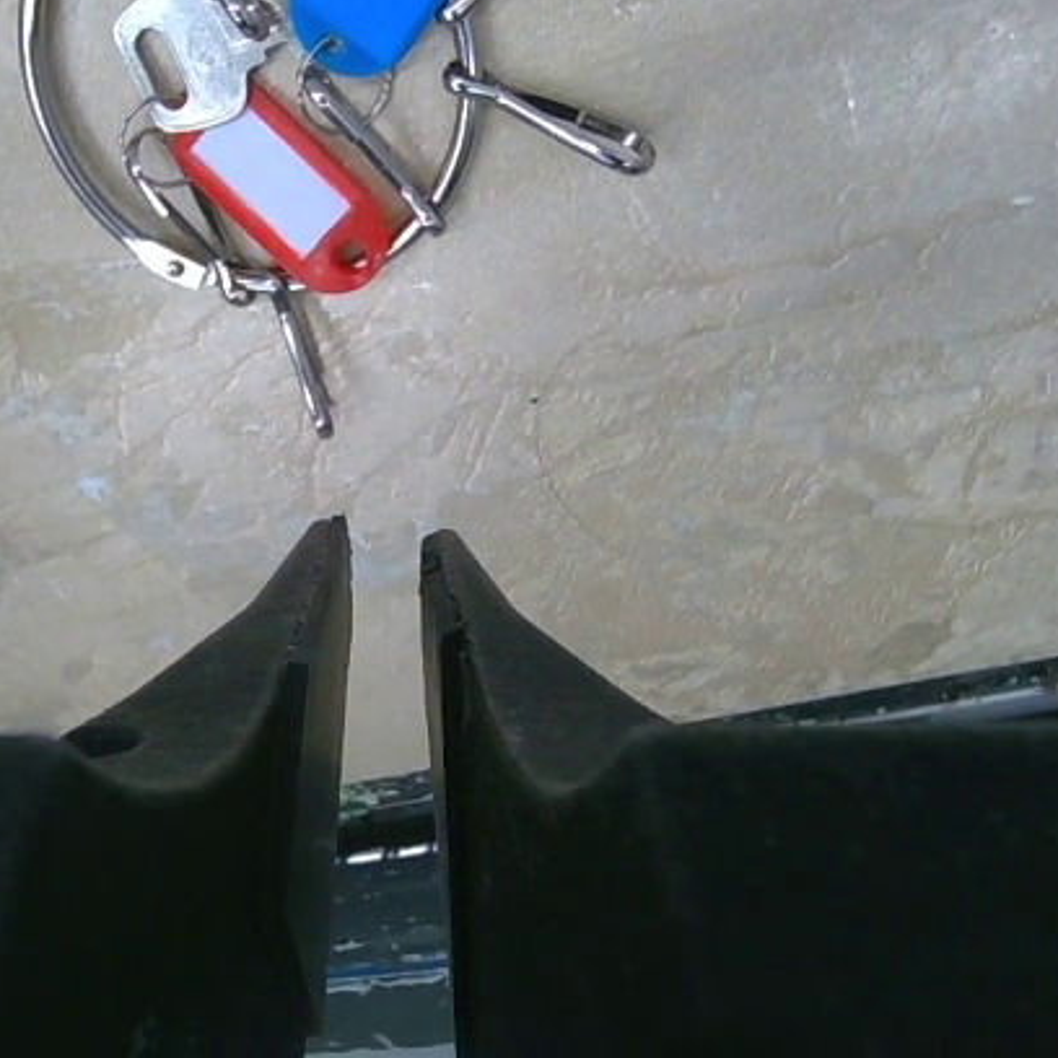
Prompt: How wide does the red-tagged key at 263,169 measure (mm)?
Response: 22

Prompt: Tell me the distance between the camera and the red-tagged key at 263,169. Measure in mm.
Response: 190

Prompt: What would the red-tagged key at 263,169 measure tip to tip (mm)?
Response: 40

